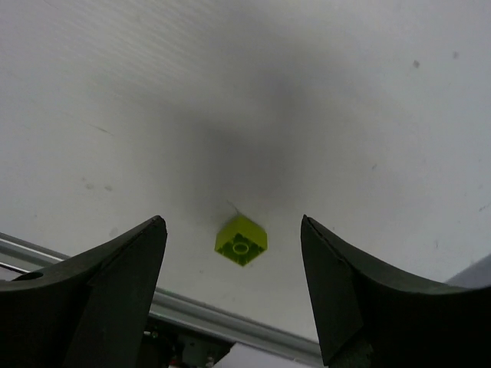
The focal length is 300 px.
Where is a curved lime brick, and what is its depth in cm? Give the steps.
Location: (241, 241)
Edges: (222, 228), (260, 253)
Size in pixels = √((260 − 222)² + (253 − 228)²) = 45 px
Actual size ≈ 3.8 cm
Distance from the camera = focal length × actual size ÷ size in pixels = 300 × 3.8 ÷ 45 = 25.3 cm
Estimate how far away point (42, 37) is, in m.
0.18
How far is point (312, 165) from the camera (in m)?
0.22
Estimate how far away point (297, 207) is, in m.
0.25
